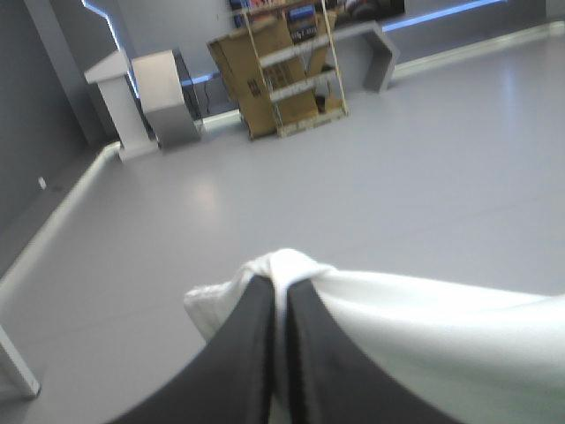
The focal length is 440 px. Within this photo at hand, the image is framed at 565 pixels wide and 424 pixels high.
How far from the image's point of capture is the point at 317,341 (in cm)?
8.2

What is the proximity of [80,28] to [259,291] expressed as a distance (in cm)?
616.1

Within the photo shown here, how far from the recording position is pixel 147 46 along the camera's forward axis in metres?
5.23

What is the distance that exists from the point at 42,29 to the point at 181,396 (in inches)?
247.74

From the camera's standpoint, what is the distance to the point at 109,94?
16.509 feet

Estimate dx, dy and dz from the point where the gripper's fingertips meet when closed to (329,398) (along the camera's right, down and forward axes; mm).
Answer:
(6, -1, -56)

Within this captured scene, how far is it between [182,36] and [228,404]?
555.0 centimetres

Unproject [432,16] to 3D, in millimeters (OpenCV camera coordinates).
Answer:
(1714, -1950, 4932)

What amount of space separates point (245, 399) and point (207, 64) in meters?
5.53

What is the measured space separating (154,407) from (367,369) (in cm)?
3.4

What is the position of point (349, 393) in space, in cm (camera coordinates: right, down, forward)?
(1.0, 3.0, 6.6)

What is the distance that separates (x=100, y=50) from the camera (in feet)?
18.10

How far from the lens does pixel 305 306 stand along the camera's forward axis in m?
0.10

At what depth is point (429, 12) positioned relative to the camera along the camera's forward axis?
4931 millimetres

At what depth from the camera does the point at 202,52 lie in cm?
524.5

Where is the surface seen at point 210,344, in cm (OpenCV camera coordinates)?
(-1.2, 2.8, 8.0)

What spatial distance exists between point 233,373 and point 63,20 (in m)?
6.26

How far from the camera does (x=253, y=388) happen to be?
6.8 cm

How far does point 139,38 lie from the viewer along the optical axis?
5.20 metres
